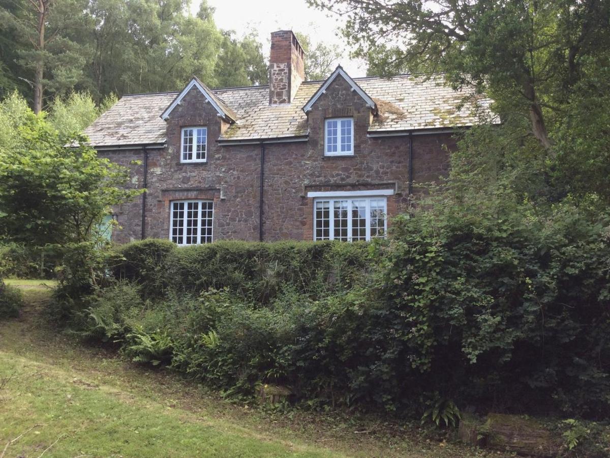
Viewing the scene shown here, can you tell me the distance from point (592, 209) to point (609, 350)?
3.11m

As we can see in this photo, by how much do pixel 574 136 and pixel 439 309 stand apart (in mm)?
5994

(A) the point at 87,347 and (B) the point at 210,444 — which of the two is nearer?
(B) the point at 210,444

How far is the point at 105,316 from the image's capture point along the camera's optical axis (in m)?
11.3

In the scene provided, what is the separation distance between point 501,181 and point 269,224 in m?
10.5

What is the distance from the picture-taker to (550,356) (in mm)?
7600

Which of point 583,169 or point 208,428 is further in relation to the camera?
point 583,169

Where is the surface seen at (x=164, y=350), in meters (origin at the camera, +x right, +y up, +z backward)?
(-2.85, -2.47, -10.13)

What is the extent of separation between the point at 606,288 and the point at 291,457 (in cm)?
506

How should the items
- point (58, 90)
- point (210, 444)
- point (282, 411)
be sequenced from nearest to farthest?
1. point (210, 444)
2. point (282, 411)
3. point (58, 90)

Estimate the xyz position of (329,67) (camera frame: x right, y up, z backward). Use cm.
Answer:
(192, 1276, -3944)

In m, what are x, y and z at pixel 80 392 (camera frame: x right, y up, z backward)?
(-3.67, -2.67, -8.12)

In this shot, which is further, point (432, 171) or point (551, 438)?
point (432, 171)

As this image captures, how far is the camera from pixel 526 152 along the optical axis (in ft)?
47.6

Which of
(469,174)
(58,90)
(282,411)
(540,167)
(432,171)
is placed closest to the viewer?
(282,411)

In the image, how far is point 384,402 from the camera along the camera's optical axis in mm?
8132

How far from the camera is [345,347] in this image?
27.3 feet

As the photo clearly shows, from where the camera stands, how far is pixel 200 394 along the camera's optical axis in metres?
8.99

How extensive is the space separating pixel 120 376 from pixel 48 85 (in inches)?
1224

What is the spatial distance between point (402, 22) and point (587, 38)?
4.52 metres

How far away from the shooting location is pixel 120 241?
1954 cm

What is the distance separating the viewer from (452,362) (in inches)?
316

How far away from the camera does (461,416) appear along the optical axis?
7.64m
